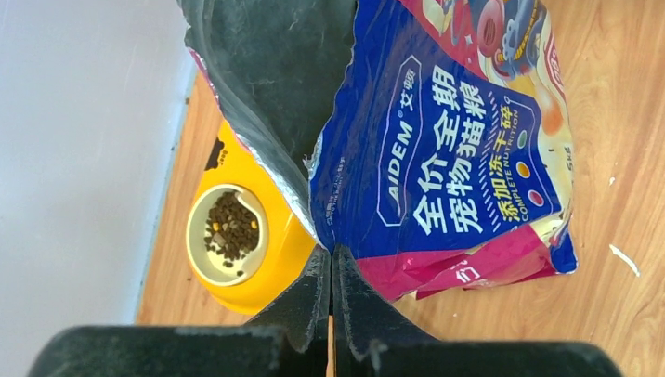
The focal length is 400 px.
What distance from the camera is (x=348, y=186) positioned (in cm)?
14.5

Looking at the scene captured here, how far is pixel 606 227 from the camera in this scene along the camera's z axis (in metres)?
0.359

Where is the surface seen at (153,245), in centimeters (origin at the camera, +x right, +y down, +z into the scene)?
(-28.7, 9.2, 64.2)

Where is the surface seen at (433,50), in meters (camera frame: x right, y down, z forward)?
(0.046, -0.062, 0.184)

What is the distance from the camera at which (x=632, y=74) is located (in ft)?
1.195

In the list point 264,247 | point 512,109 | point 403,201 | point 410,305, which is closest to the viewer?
point 403,201

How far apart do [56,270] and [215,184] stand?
253mm

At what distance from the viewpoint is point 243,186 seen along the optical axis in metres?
0.506

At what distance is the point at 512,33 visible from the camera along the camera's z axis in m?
0.241

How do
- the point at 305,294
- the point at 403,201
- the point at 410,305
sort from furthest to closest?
the point at 410,305 > the point at 403,201 > the point at 305,294

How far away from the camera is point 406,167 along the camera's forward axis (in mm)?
175

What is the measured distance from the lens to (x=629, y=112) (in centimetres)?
36.1

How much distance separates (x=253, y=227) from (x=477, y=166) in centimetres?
34.6

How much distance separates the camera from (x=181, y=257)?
1.992 feet

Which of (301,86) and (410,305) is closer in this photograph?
(301,86)

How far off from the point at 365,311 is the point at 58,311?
2.067 ft

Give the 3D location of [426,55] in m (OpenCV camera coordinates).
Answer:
(0.042, -0.059, 0.180)

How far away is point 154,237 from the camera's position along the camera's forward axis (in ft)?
2.110

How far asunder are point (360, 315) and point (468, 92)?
15.8 centimetres

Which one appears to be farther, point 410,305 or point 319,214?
point 410,305

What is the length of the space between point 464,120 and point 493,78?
0.042m

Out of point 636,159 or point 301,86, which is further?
point 636,159

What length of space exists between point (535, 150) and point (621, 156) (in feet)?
0.561
